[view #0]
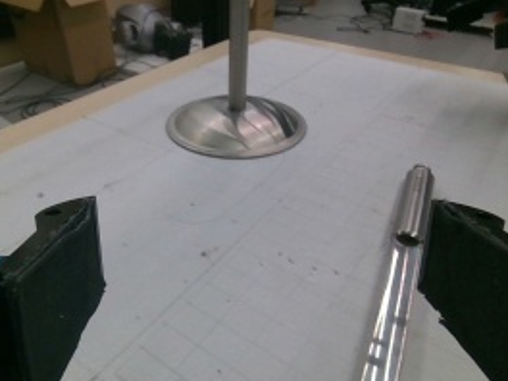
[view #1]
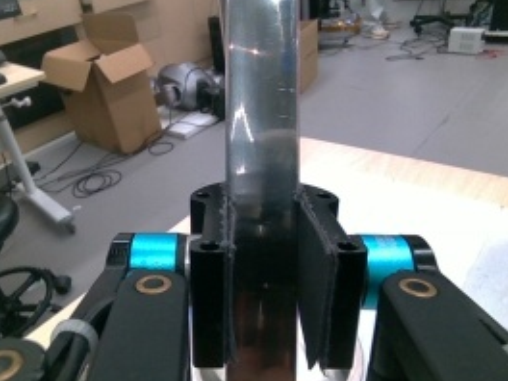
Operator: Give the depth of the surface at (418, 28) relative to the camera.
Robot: 370.4 cm.
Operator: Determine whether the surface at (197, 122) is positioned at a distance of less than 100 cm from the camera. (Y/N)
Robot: N.
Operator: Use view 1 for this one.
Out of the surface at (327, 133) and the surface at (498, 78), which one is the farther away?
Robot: The surface at (498, 78).
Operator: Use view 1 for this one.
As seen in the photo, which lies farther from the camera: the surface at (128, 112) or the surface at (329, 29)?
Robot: The surface at (329, 29).
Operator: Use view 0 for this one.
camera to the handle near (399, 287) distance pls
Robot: 27.2 cm.
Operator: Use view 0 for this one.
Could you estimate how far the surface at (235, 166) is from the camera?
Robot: 38.3 cm.
